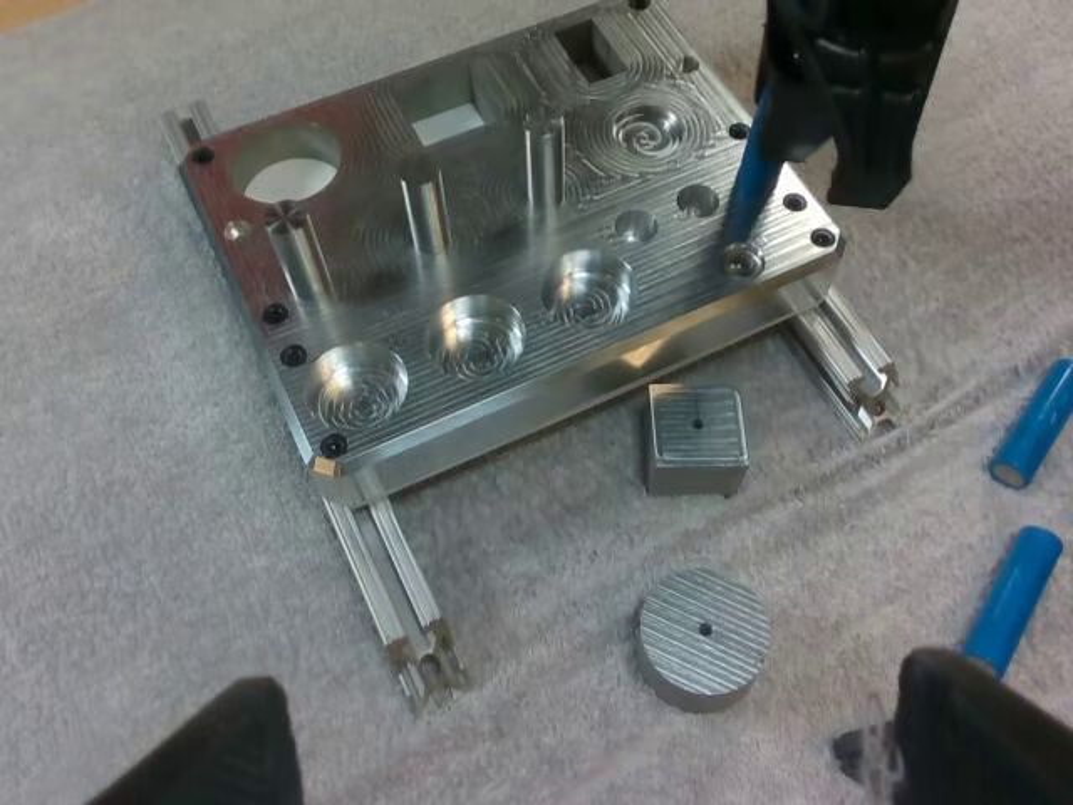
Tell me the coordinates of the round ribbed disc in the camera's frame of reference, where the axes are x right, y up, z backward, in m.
(0.056, -0.078, -0.386)
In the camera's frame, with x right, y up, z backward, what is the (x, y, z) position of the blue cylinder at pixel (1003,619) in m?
(0.173, -0.077, -0.400)
